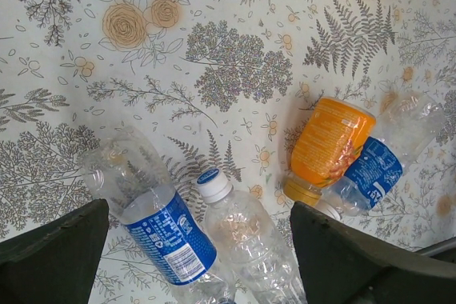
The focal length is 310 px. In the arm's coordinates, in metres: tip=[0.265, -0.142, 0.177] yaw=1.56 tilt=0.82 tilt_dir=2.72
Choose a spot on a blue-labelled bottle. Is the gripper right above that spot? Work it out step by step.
Blue-labelled bottle: pixel (124, 171)
Spot straight below the gripper: (130, 164)
Error right in the image ~ -0.006 m
Error up in the image ~ -0.006 m
Image right, in the arm's axes = (cos(yaw), sin(yaw)) = (cos(1.56), sin(1.56)) = (0.011, 1.000)
Image up, in the arm's axes = (-sin(yaw), cos(yaw)) = (-1.000, 0.011)
Move = error right * image right + error up * image up = -0.006 * (0.011, 1.000) + (-0.006) * (-1.000, 0.011) = (0.006, -0.006) m
Goal = tip + move = (0.265, -0.142) + (0.006, -0.006) = (0.271, -0.148) m
Length of the move = sqrt(0.006**2 + (-0.006)**2) = 0.008 m
Lined up (within 0.02 m)? 0.008 < 0.02, so yes
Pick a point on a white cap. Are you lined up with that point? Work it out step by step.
White cap: pixel (213, 183)
Spot straight below the gripper: (130, 164)
Error right in the image ~ 0.067 m
Error up in the image ~ -0.014 m
Image right, in the arm's axes = (cos(yaw), sin(yaw)) = (cos(1.56), sin(1.56)) = (0.011, 1.000)
Image up, in the arm's axes = (-sin(yaw), cos(yaw)) = (-1.000, 0.011)
Move = error right * image right + error up * image up = 0.067 * (0.011, 1.000) + (-0.014) * (-1.000, 0.011) = (0.015, 0.067) m
Goal = tip + move = (0.265, -0.142) + (0.015, 0.067) = (0.280, -0.075) m
Length of the move = sqrt(0.015**2 + 0.067**2) = 0.069 m
Lined up (within 0.02 m)? 0.069 >= 0.02, so no
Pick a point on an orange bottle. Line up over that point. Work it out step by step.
Orange bottle: pixel (332, 139)
Spot straight below the gripper: (130, 164)
Error right in the image ~ 0.193 m
Error up in the image ~ 0.026 m
Image right, in the arm's axes = (cos(yaw), sin(yaw)) = (cos(1.56), sin(1.56)) = (0.011, 1.000)
Image up, in the arm's axes = (-sin(yaw), cos(yaw)) = (-1.000, 0.011)
Move = error right * image right + error up * image up = 0.193 * (0.011, 1.000) + 0.026 * (-1.000, 0.011) = (-0.024, 0.193) m
Goal = tip + move = (0.265, -0.142) + (-0.024, 0.193) = (0.241, 0.051) m
Length of the move = sqrt((-0.024)**2 + 0.193**2) = 0.194 m
Lined up already (within 0.02 m)? 0.194 >= 0.02, so no
